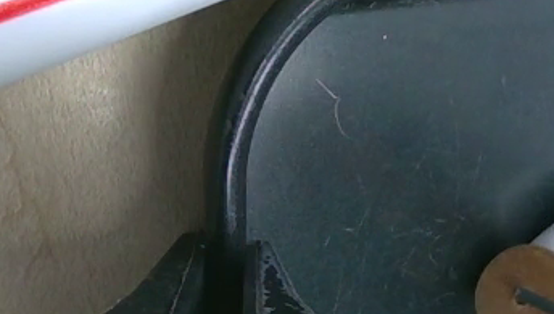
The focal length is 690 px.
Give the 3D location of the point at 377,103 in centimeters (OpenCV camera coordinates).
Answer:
(2.3, -1.2, 16.2)

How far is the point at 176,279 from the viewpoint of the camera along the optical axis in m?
0.113

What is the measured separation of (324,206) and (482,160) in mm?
53

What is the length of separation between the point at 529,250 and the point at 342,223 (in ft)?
0.199

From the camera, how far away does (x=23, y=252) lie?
0.130m

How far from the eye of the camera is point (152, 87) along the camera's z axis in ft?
0.434

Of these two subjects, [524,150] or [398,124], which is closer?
[398,124]

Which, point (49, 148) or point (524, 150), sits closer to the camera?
point (49, 148)

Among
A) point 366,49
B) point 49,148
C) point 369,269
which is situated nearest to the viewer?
point 49,148

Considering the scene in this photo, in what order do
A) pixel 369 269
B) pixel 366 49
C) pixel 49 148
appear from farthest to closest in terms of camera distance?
pixel 369 269, pixel 366 49, pixel 49 148

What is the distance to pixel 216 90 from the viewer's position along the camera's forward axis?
0.140 metres

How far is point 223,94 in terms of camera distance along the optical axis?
12.1 cm

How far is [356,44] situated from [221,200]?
52 millimetres

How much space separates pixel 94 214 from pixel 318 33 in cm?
5.9

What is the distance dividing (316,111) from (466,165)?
0.055 metres

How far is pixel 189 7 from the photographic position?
104 millimetres

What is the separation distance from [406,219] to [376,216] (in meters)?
0.011

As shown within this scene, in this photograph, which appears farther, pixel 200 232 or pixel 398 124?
pixel 398 124

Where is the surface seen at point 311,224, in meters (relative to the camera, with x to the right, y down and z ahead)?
(0.008, 0.016, 0.164)

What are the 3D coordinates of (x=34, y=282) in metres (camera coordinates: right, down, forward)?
(-0.047, 0.024, 0.133)

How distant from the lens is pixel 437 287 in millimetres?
198

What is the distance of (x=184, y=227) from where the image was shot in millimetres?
148

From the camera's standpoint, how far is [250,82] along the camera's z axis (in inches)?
4.64
